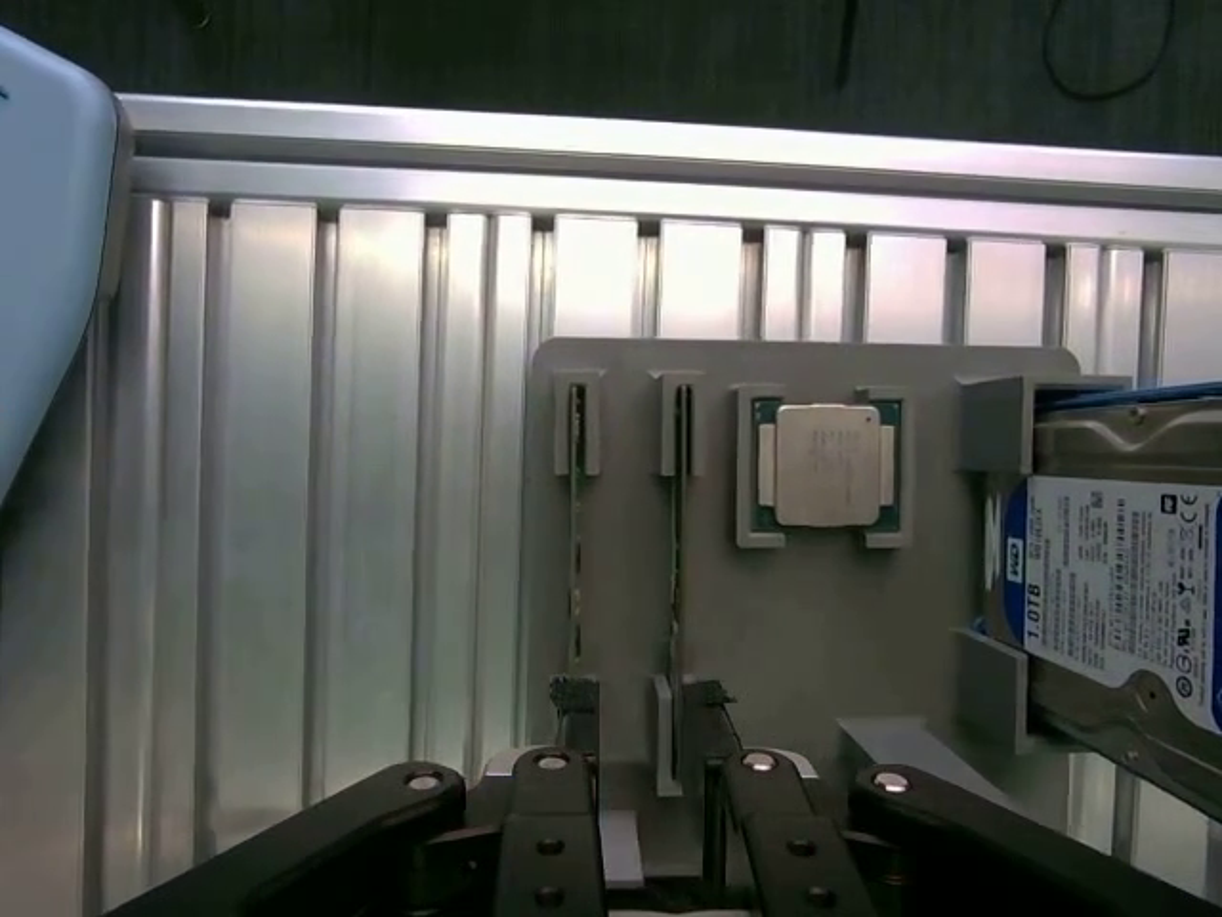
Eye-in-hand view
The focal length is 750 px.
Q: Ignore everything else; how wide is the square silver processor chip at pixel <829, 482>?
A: Something like 3.7 cm.
